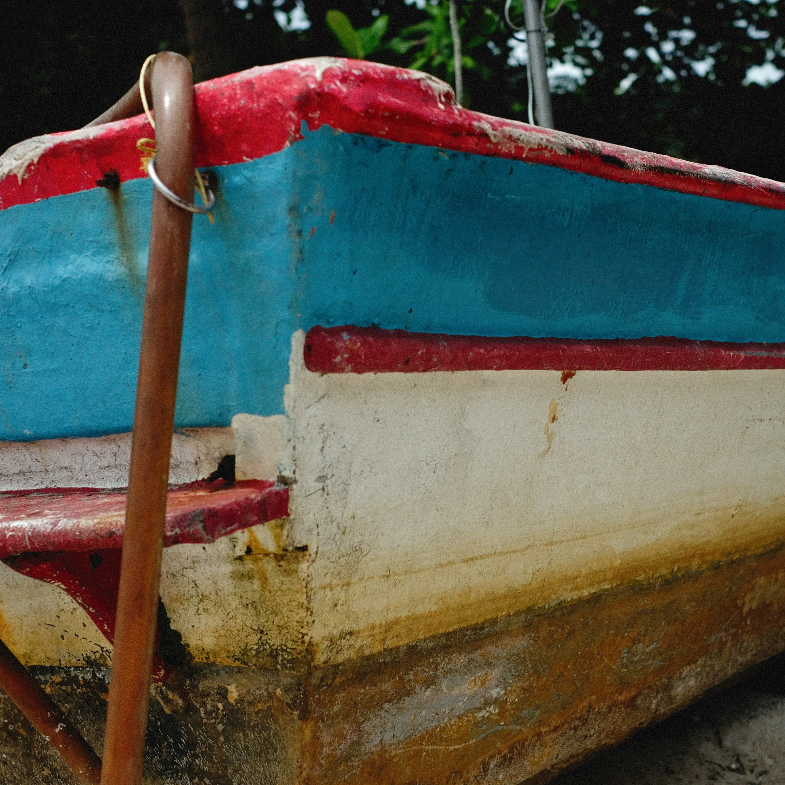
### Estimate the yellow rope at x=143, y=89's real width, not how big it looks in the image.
0.7 centimeters

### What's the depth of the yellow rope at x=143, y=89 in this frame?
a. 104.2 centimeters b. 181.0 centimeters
a

